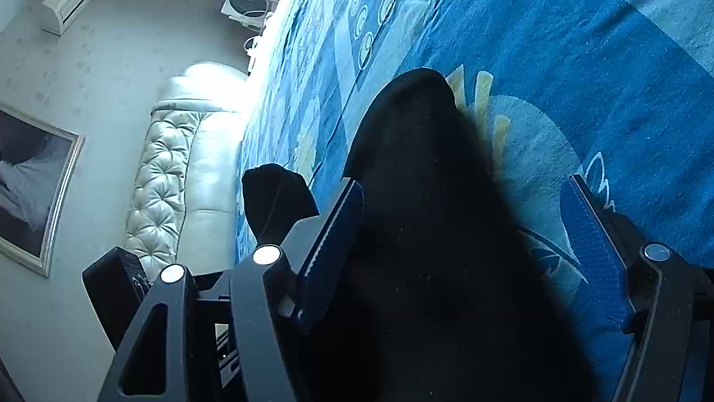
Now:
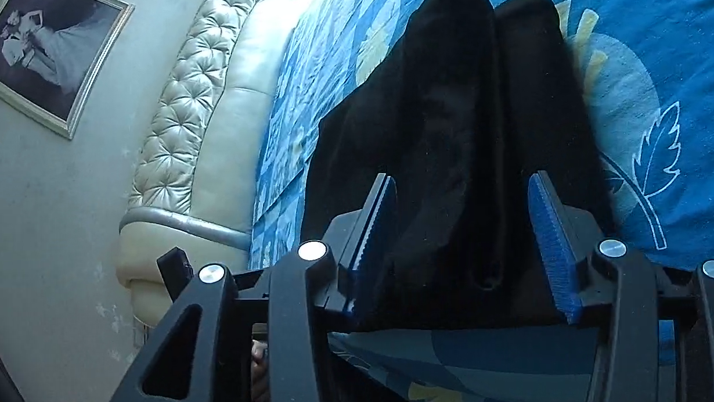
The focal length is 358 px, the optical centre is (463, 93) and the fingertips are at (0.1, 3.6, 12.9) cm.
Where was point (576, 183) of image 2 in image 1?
[511, 270]
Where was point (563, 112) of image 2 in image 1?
[476, 196]
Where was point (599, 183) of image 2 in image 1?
[532, 265]
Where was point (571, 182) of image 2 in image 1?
[504, 270]
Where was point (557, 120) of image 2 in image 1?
[465, 208]
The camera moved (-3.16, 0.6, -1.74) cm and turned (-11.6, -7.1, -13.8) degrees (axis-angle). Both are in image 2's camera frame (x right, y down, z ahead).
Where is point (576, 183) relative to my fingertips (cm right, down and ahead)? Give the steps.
Same point in image 1: (511, 270)
Lens distortion: too large to triangulate
Depth by eye ≈ 13.9 cm
Right of the camera ≈ 4.7 cm
Down from the camera ≈ 3.7 cm
Offset = (right, down, depth) - fingertips = (4.7, 3.7, 13.9) - (0.1, 3.6, 12.9) = (4.6, 0.1, 1.0) cm
Would the fingertips close on that exact spot? maybe
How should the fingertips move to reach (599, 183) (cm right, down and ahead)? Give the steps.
Same point in image 1: (532, 265)
Lens distortion: too large to triangulate
Depth by eye ≈ 13.6 cm
Right of the camera ≈ 5.6 cm
Down from the camera ≈ 3.7 cm
Offset = (right, down, depth) - fingertips = (5.6, 3.7, 13.6) - (0.1, 3.6, 12.9) = (5.5, 0.1, 0.7) cm
Would the fingertips close on that exact spot? no
